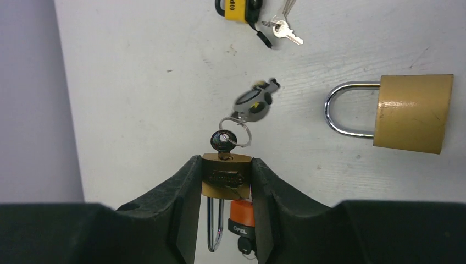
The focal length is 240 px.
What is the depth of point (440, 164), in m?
0.210
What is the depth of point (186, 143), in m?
0.387
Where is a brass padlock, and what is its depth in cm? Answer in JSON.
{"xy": [413, 105], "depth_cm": 20.1}
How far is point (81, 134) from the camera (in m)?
0.595
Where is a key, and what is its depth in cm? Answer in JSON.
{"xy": [282, 32], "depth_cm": 27.5}
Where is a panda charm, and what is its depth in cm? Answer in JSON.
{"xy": [251, 107], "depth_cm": 14.6}
